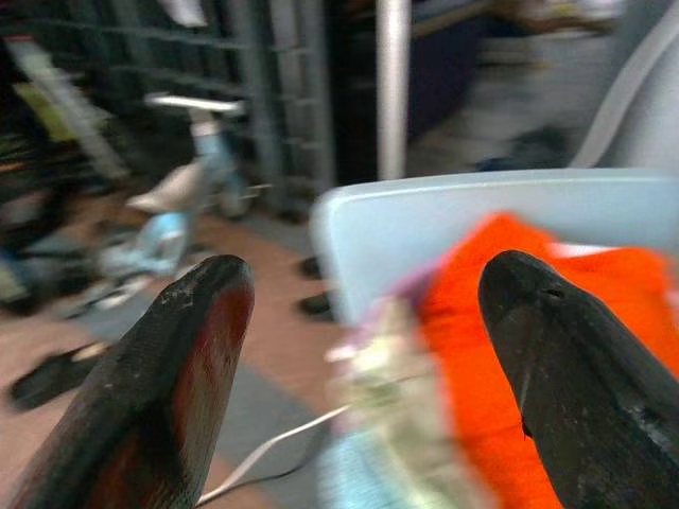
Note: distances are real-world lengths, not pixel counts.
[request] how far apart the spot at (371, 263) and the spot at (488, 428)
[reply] Close to 8.5 in.
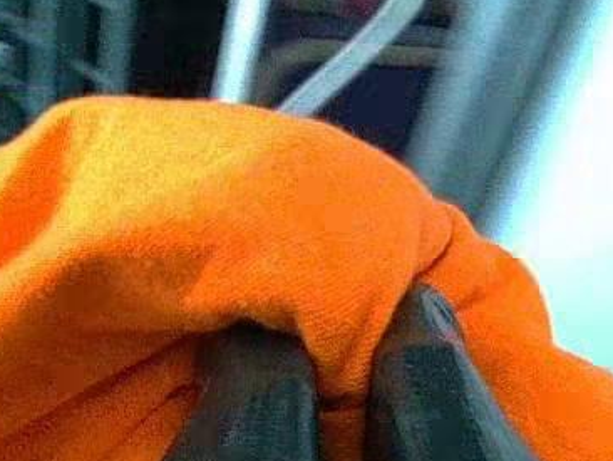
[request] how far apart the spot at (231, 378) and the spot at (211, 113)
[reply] Close to 1.5 in.
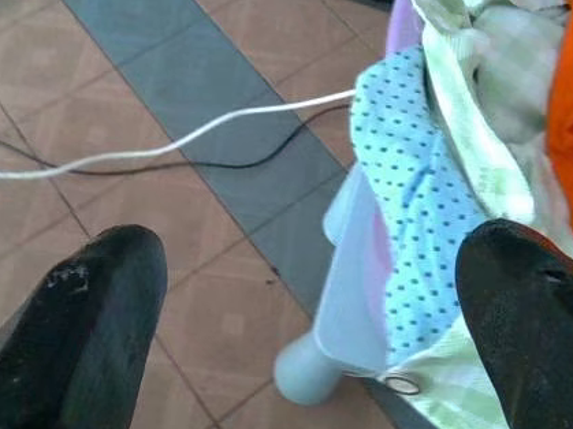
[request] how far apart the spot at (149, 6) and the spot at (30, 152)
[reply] Close to 13.1 in.
